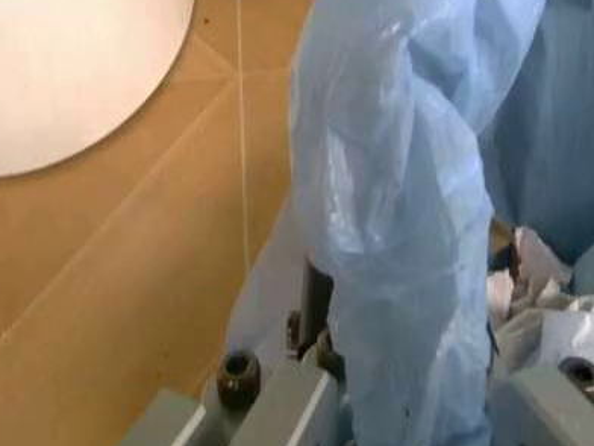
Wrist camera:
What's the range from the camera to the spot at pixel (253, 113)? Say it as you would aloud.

four hundred ninety-five millimetres

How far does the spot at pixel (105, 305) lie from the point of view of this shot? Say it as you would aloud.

four hundred twenty-four millimetres

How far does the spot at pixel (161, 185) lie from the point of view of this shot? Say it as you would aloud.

four hundred sixty-five millimetres

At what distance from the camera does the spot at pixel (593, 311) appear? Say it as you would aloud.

one hundred fifty-nine millimetres

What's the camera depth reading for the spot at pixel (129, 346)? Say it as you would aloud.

four hundred eleven millimetres

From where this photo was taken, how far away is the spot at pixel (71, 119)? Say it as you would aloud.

four hundred forty millimetres

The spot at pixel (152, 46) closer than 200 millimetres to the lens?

no

